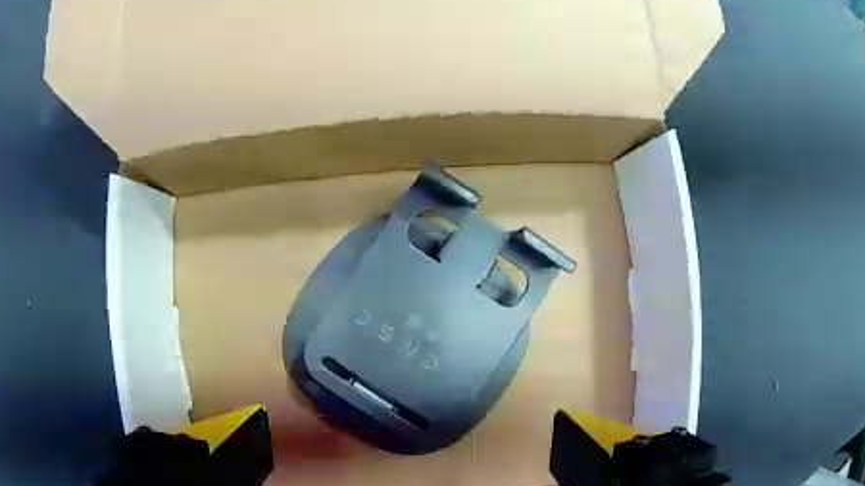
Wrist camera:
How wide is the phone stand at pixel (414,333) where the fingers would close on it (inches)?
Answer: 3.2
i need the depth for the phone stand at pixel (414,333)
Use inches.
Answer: 5.1
